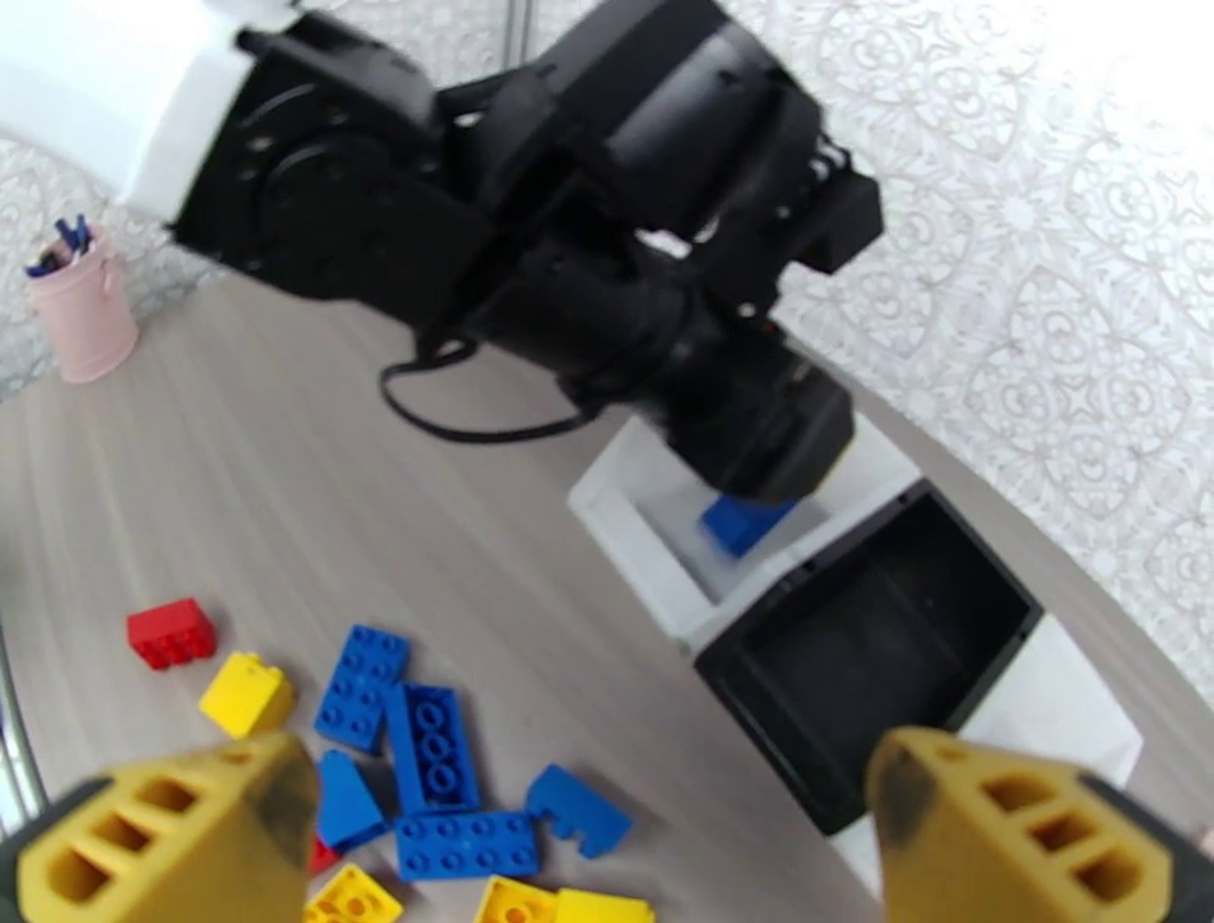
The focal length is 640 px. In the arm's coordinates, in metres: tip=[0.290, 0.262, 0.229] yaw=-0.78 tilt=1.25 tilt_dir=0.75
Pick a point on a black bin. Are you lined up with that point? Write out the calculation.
Black bin: at (873, 653)
Spot straight below the gripper: (553, 892)
Error right in the image ~ 0.195 m
Error up in the image ~ 0.137 m
Image right, in the arm's axes = (cos(yaw), sin(yaw)) = (cos(-0.78), sin(-0.78)) = (0.711, -0.703)
Image up, in the arm's axes = (-sin(yaw), cos(yaw)) = (0.703, 0.711)
Move = error right * image right + error up * image up = 0.195 * (0.711, -0.703) + 0.137 * (0.703, 0.711) = (0.235, -0.040) m
New position = tip + move = (0.290, 0.262) + (0.235, -0.040) = (0.525, 0.222) m
Length of the move = sqrt(0.235**2 + (-0.040)**2) = 0.238 m
Lined up (within 0.02 m)? 0.238 >= 0.02, so no
